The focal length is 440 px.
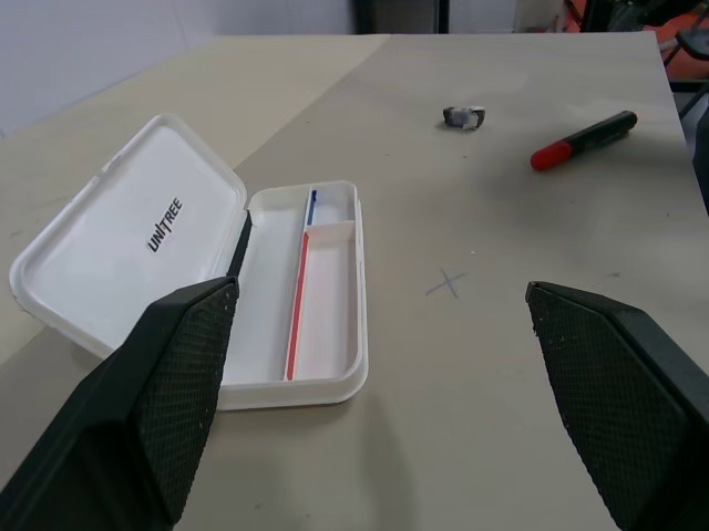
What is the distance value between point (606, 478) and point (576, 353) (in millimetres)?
22

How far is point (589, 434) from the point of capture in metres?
0.08

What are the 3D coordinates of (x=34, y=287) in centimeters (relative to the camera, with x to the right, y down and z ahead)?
(-12.5, 0.8, 16.8)

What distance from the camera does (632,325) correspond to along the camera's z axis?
0.07 m

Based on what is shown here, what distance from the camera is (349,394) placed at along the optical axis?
0.687 ft

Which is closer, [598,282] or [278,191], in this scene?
[598,282]

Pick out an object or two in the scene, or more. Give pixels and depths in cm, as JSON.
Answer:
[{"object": "faint pencilled cross", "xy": [448, 283], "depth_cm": 26.4}]

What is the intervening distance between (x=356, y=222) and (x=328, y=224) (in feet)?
0.08

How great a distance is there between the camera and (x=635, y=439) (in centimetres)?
6.6

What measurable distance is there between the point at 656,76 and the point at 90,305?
0.59 m

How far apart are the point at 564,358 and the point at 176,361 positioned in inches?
2.90

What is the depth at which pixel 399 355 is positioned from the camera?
225 mm

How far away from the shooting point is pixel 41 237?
0.18 m

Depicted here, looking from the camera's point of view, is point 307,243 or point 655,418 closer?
point 655,418

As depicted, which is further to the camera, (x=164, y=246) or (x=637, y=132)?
(x=637, y=132)

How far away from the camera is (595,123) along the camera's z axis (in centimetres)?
41.0

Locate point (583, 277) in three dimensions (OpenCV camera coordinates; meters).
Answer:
(0.138, 0.006, 0.259)

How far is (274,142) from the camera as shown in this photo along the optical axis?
465 millimetres
